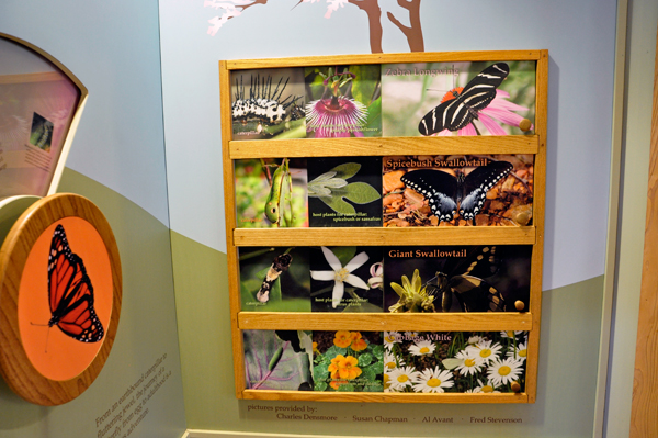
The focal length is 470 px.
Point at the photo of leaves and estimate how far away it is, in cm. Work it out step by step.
Location: (344, 191)
Opposite edges: (308, 195), (381, 187)
Apparent size = sqrt((381 - 308)^2 + (195 - 187)^2) = 73 px
Real size ≈ 19.7 cm
Distance = focal length * real size / apparent size = 470 * 19.7 / 73 = 126.8 cm
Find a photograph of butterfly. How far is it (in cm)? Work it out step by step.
Location: (458, 98)
Opposite edges: (383, 100), (535, 97)
Apparent size = sqrt((535 - 383)^2 + (100 - 97)^2) = 152 px
Real size ≈ 39.6 cm
Distance = focal length * real size / apparent size = 470 * 39.6 / 152 = 122.4 cm
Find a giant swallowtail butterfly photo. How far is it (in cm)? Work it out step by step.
Location: (458, 278)
Opposite edges: (384, 279), (529, 276)
Apparent size = sqrt((529 - 384)^2 + (279 - 276)^2) = 145 px
Real size ≈ 39.3 cm
Distance = focal length * real size / apparent size = 470 * 39.3 / 145 = 127.4 cm
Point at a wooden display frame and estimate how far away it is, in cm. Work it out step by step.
Location: (387, 235)
Opposite edges: (229, 251), (542, 202)
Apparent size = sqrt((542 - 229)^2 + (251 - 202)^2) = 317 px
Real size ≈ 84.4 cm
Distance = focal length * real size / apparent size = 470 * 84.4 / 317 = 125.1 cm
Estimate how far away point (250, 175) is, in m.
1.289
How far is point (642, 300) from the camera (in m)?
1.222
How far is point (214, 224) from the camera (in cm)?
133.0
